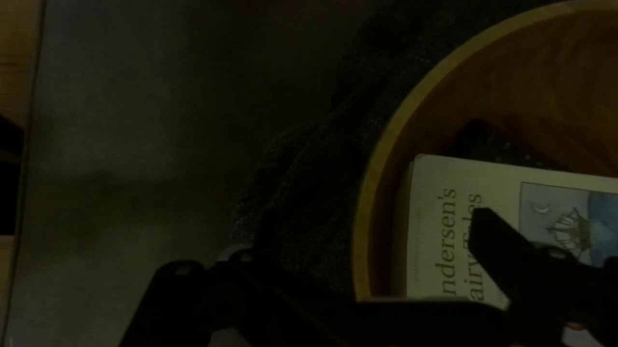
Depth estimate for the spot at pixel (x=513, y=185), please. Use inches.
9.3 in
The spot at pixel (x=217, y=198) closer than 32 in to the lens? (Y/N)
Y
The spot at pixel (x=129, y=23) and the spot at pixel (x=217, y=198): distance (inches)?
9.2 in
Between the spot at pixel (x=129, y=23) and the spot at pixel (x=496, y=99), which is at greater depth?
The spot at pixel (x=129, y=23)
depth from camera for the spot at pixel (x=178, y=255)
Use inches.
14.2 in
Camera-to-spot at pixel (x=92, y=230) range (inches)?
14.6 in
